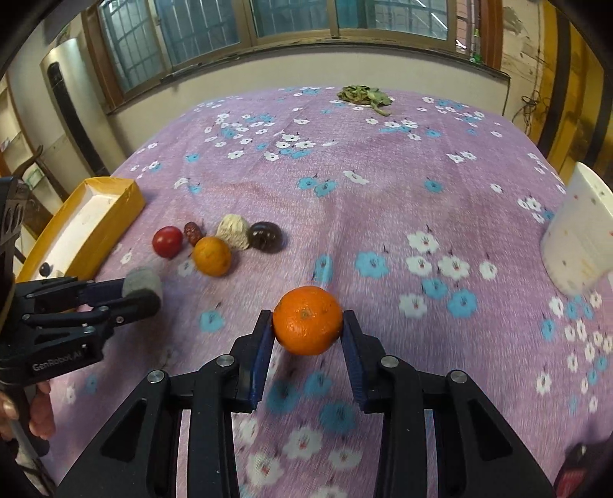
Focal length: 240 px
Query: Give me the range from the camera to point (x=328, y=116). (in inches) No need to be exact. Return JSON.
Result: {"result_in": 14}
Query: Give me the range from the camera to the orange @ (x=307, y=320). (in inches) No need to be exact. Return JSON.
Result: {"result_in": 4}
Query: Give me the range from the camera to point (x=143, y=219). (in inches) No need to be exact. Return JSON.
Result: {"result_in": 10}
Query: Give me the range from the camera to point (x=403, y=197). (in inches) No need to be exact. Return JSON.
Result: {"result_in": 8}
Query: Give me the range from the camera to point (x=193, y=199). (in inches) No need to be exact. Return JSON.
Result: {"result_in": 10}
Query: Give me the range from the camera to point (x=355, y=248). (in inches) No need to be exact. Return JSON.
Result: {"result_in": 7}
